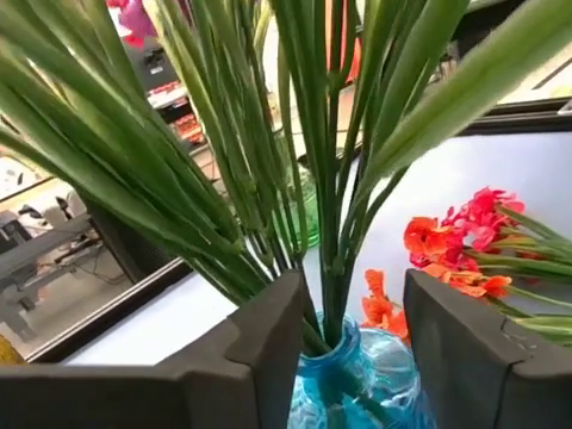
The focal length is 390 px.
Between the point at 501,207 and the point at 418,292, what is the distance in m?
0.245

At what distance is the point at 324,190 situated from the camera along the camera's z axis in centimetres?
11.1

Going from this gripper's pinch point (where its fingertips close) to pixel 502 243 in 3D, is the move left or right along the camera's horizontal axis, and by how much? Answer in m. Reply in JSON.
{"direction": "right", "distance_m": 0.140}

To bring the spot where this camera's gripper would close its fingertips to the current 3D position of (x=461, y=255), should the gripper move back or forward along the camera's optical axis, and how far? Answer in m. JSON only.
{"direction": "forward", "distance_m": 0.171}

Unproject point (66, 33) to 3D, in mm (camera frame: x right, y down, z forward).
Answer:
(-52, -43, 96)

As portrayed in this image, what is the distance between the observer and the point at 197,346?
66 mm

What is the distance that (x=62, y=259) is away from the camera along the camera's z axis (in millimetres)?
3082

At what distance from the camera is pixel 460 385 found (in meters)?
0.070

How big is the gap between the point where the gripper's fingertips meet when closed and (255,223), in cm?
3.8

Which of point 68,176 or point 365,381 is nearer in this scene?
point 68,176

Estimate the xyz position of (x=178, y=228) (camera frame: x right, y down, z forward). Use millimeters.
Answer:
(-31, 4, 114)

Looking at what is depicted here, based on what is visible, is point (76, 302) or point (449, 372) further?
point (76, 302)

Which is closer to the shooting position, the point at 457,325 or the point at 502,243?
the point at 457,325

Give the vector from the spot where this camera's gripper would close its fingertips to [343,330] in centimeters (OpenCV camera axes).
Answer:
(0.1, 2.1, 2.7)

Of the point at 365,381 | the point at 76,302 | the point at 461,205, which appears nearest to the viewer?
the point at 365,381

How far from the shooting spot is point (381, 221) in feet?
1.381

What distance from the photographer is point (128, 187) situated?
10.8 cm

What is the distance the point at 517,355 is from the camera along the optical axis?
0.058 metres

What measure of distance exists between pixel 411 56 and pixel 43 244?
3213 millimetres

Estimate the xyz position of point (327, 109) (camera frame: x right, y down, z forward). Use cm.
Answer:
(1.1, -2.8, 10.4)

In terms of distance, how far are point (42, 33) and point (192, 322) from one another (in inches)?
13.28

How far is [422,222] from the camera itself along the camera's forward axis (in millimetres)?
267

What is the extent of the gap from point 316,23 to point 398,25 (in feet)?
0.071

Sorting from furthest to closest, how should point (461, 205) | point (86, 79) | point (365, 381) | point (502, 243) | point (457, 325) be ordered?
point (461, 205), point (502, 243), point (365, 381), point (86, 79), point (457, 325)

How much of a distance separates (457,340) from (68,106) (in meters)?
0.102

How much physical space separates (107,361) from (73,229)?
9.023 ft

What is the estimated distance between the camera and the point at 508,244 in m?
0.267
